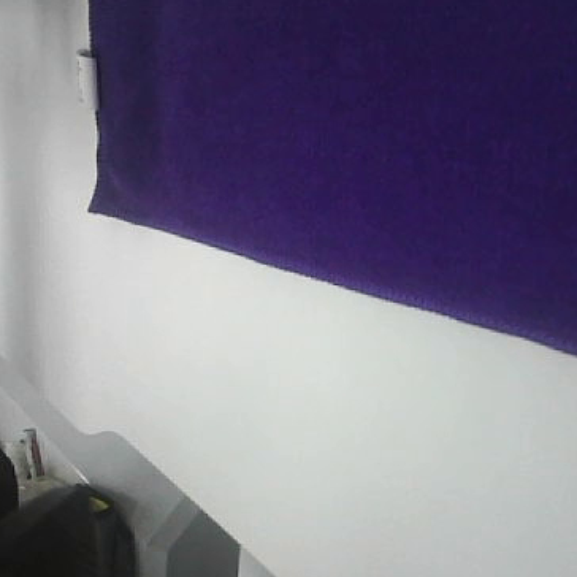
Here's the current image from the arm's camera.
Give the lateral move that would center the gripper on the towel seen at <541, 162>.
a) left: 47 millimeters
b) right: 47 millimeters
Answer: b)
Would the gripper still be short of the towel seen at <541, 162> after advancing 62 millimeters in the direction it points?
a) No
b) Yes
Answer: b)
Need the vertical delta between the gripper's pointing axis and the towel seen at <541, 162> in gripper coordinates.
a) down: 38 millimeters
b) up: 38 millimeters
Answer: b)
